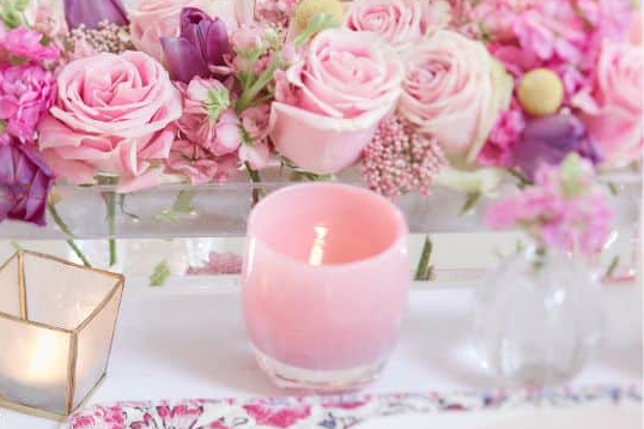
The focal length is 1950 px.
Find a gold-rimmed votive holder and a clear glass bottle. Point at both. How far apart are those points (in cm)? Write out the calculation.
Gold-rimmed votive holder: at (46, 331), depth ≈ 101.1 cm
Clear glass bottle: at (539, 318), depth ≈ 96.9 cm
Gap across the image ≈ 24.9 cm
Depth gap = 101.1 - 96.9 = 4.2 cm
Distance = √(gap across the image² + depth gap²) = √(24.9² + 4.2²) = 25.3 cm
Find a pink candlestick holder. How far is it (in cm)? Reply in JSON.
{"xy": [326, 284], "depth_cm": 97.3}
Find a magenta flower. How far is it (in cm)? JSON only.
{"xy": [559, 209], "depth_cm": 94.1}
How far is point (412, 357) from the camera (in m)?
1.050
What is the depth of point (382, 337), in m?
1.005
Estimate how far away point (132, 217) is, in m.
1.100
